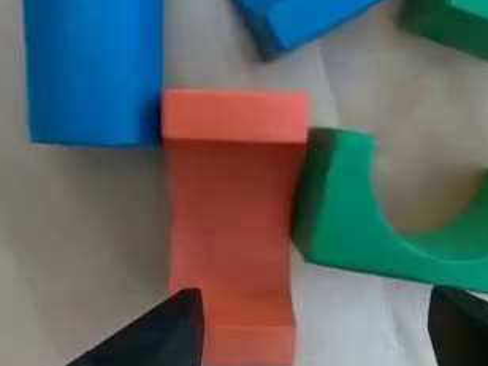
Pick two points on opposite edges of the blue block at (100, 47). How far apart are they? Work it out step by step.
Physical size ≈ 2.7 cm
Edge pixels: (26, 47), (162, 47)
Size in the image = 162 - 26 = 136 px
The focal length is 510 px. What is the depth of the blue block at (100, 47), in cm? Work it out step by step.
Distance = focal length · physical size / size in the image = 510 · 2.7 / 136 = 10.1 cm
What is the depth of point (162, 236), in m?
0.136
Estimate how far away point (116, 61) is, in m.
0.101
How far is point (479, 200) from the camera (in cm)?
13.8
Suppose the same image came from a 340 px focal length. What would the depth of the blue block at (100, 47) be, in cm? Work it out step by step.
Distance = focal length · physical size / size in the image = 340 · 2.7 / 136 = 6.8 cm
